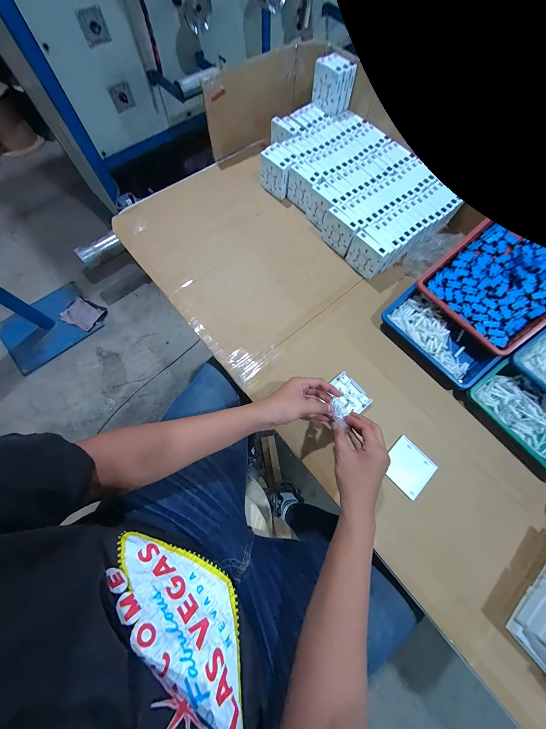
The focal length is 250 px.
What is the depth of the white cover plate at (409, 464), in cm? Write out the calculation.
Endpoints: (389, 450), (426, 484)
True size: about 10.1 cm
Size in pixels = sqrt((426 - 389)^2 + (484 - 450)^2) = 50 px
Distance = focal length * true size / size in pixels = 250 * 10.1 / 50 = 50.5 cm
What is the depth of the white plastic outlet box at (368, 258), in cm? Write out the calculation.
Endpoints: (384, 239), (366, 279)
True size: about 11.0 cm
Size in pixels = sqrt((384 - 366)^2 + (279 - 239)^2) = 44 px
Distance = focal length * true size / size in pixels = 250 * 11.0 / 44 = 62.5 cm
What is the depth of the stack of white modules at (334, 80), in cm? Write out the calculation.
Endpoints: (337, 53), (327, 114)
True size: about 17.2 cm
Size in pixels = sqrt((337 - 327)^2 + (114 - 53)^2) = 62 px
Distance = focal length * true size / size in pixels = 250 * 17.2 / 62 = 69.4 cm
